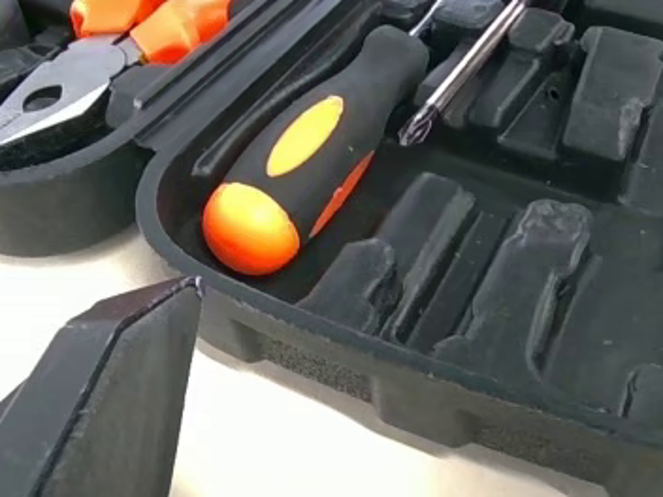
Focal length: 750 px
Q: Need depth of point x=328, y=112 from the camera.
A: It's roughly 6.9 inches from the lens.
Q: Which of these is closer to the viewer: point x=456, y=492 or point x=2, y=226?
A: Point x=456, y=492 is nearer.
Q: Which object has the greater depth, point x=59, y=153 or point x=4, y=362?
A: Point x=59, y=153 sits farther back.
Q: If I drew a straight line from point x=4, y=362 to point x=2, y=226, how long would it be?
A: The distance is about 1.2 inches.
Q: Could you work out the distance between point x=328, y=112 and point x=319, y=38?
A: Somewhere around 1.4 inches.
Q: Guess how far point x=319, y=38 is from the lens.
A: 7.9 inches, roughly.
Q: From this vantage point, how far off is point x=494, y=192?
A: Its depth is about 7.3 inches.
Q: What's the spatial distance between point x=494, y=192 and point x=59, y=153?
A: I'd say 4.2 inches.
